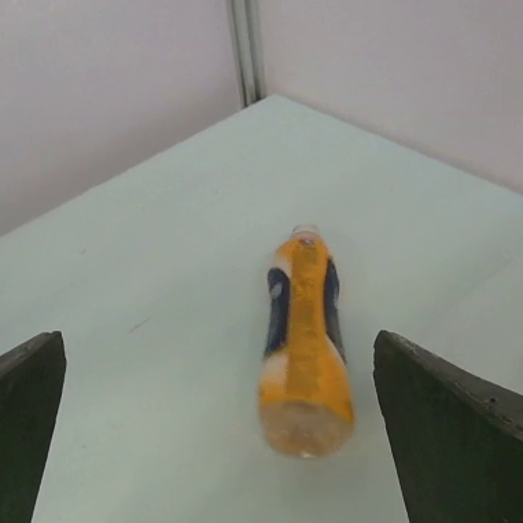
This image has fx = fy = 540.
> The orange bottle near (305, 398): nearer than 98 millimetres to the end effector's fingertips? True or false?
false
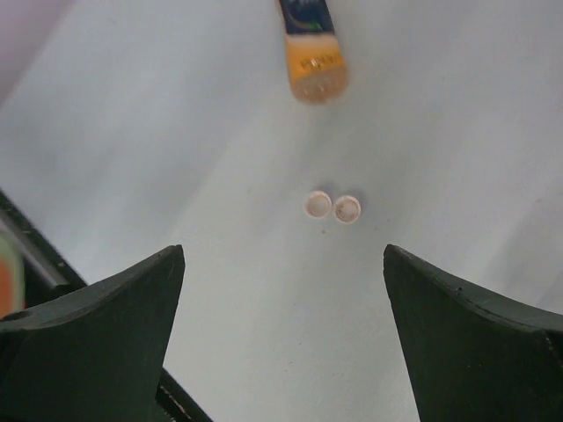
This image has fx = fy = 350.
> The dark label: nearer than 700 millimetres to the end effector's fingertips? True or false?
true
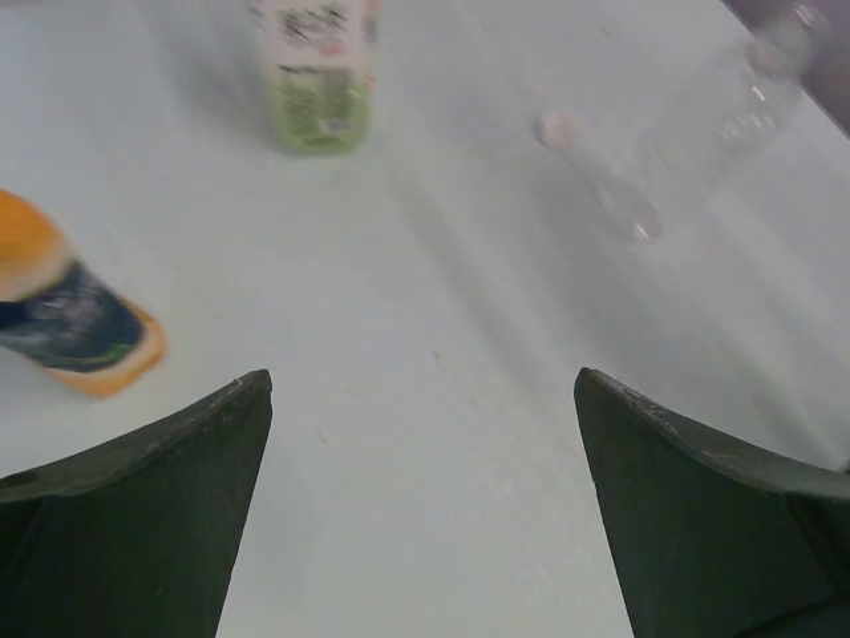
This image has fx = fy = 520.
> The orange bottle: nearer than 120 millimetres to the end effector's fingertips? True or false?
false
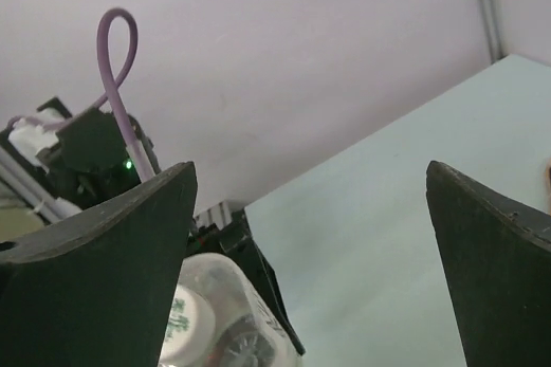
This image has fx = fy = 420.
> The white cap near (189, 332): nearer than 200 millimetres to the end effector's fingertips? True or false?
true
